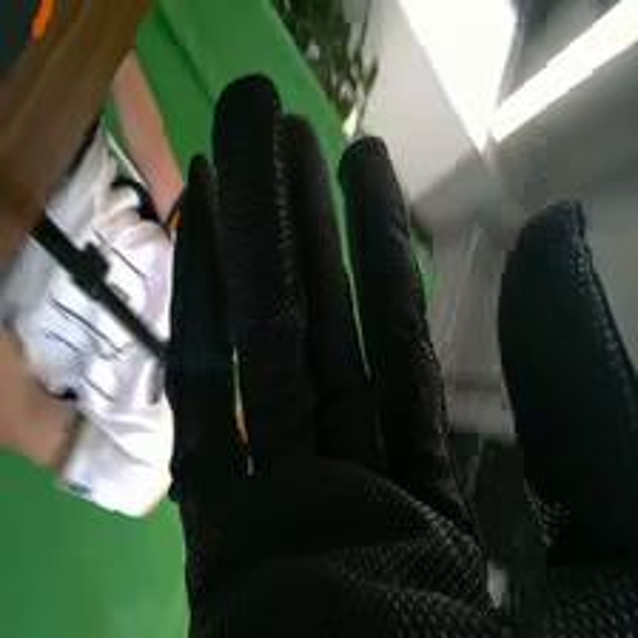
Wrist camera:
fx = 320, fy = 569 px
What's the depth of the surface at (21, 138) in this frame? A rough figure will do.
Looks like 31 cm.

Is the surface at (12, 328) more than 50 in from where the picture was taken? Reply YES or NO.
NO

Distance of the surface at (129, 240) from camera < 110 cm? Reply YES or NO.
YES

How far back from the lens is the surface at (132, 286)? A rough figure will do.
74 cm, roughly.

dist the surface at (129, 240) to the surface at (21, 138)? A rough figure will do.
Best guess: 46 cm.

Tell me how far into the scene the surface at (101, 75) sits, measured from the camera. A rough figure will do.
39 cm, roughly.

